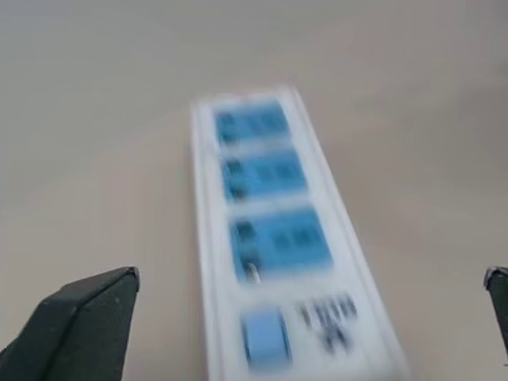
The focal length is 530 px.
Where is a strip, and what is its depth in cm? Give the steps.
Position in the image: (287, 272)
Edge pixels: (205, 330), (388, 317)
Size in the image = √((388 - 205)² + (330 - 317)²) = 183 px
Real size ≈ 5.5 cm
Depth = focal length × real size / size in the image = 530 × 5.5 / 183 = 15.9 cm
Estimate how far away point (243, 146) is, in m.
0.22
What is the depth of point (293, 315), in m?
0.16
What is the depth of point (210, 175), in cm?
21.1
